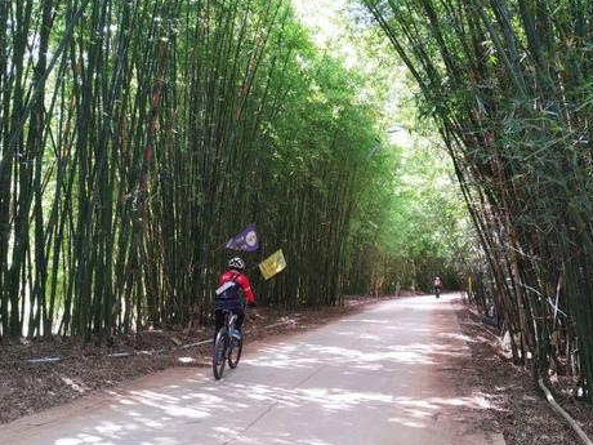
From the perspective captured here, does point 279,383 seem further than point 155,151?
No

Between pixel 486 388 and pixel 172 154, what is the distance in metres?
4.38

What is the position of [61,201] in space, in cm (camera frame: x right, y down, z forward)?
(-232, -21, 629)

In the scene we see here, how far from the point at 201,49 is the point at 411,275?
37107mm

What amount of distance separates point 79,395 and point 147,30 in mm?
3477

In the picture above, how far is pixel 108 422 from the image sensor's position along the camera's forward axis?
3.81 m

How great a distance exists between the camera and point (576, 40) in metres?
3.12

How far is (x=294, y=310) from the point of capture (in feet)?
46.5

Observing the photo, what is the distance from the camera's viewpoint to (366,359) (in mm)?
6962

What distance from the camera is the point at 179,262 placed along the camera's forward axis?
8203mm

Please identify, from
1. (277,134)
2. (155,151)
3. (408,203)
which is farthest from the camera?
(408,203)

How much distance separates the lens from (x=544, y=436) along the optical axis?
12.1 feet

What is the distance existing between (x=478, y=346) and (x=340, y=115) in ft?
17.0

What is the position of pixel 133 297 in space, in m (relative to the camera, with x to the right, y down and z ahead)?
(-1.99, 0.91, 7.78)

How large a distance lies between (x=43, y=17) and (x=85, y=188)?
1530 mm

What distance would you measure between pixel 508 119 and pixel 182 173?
5.37 m

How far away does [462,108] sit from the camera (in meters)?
4.75

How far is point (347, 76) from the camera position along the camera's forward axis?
11.3 meters

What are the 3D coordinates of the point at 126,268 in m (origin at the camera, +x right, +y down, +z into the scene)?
(-1.81, 0.49, 6.80)

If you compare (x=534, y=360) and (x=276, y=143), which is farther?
(x=276, y=143)

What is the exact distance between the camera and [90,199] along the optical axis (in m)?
5.83

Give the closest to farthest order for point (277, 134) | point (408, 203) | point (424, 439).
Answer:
point (424, 439)
point (277, 134)
point (408, 203)

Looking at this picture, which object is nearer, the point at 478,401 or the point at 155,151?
the point at 478,401
